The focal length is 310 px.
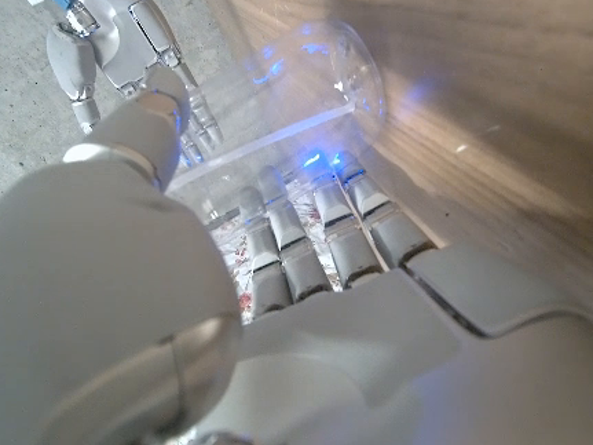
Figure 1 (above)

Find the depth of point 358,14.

Its depth is about 4.6 in.

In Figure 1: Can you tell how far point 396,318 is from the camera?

That's 2.5 in.

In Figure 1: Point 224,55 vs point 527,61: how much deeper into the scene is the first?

Looks like 29.0 in.

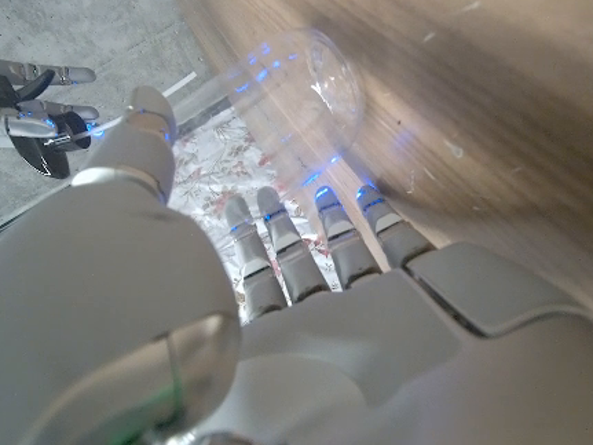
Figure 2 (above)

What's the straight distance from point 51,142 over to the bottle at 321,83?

Approximately 10.7 in.

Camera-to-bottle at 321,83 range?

Around 5.6 in.

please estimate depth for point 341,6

About 4.9 in.

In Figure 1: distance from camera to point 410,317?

Roughly 2.5 in.

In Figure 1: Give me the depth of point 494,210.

3.9 in, roughly.

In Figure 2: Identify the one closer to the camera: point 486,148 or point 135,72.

Point 486,148 is closest.

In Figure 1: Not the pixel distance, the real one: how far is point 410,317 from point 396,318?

Approximately 0.1 in.

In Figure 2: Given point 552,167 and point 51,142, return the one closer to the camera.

Point 552,167 is closer to the camera.

